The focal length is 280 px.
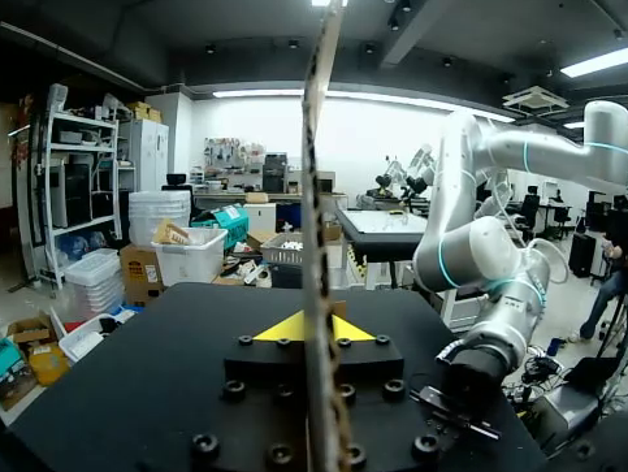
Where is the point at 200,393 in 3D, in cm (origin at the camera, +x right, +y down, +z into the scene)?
(-15.9, 22.6, 32.0)

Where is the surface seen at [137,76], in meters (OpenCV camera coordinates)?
(-3.058, -2.657, 3.373)

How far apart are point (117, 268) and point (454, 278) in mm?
1992

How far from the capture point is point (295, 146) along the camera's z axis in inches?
189.87

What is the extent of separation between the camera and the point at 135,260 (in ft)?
5.31

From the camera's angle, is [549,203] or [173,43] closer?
[173,43]

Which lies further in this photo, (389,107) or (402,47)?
(389,107)

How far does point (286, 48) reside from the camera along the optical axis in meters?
3.97

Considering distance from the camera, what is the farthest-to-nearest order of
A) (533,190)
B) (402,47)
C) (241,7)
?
1. (533,190)
2. (402,47)
3. (241,7)

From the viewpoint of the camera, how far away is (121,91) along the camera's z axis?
11.684ft

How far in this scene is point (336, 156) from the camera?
16.038 ft

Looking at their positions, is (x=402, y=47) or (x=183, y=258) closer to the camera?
(x=183, y=258)

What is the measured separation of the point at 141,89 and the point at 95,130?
75.64 inches

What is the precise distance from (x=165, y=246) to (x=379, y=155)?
14.933ft

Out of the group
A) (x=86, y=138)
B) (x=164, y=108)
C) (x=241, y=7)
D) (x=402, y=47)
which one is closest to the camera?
(x=86, y=138)

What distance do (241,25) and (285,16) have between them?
72.6 centimetres

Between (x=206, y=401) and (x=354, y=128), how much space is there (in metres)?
5.14

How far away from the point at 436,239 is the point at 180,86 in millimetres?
5201

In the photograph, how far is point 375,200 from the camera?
4.03m

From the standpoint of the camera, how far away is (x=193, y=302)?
0.60 meters

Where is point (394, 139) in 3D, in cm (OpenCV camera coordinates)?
(156.1, -184.3, 490.9)

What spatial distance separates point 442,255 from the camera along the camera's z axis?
15.67 inches

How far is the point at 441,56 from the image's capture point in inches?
147.96
